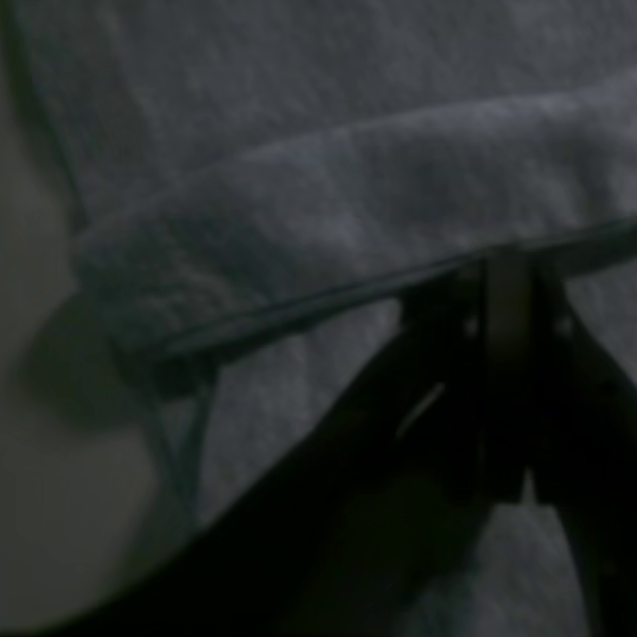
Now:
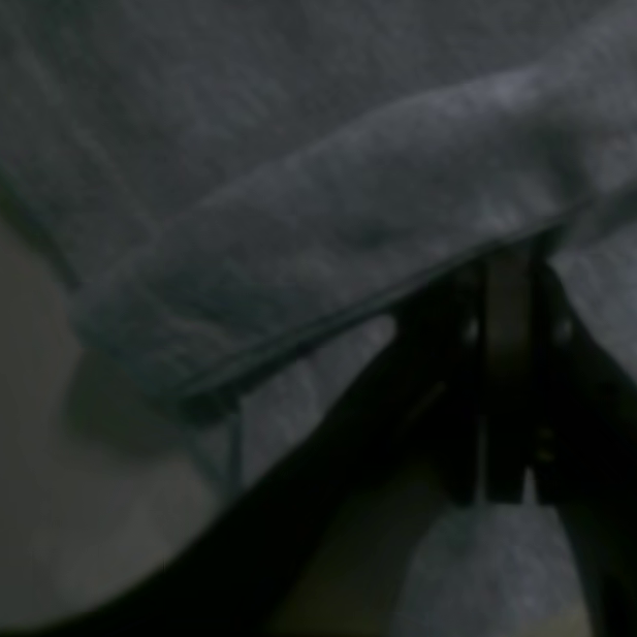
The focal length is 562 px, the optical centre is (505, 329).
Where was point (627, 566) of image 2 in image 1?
on the gripper
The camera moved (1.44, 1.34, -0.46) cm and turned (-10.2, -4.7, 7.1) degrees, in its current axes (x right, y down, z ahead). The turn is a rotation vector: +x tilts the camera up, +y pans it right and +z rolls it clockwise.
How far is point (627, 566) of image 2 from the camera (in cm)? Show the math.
Match in image 1: it moves with the camera, so can't triangulate
Depth ≈ 6.9 cm
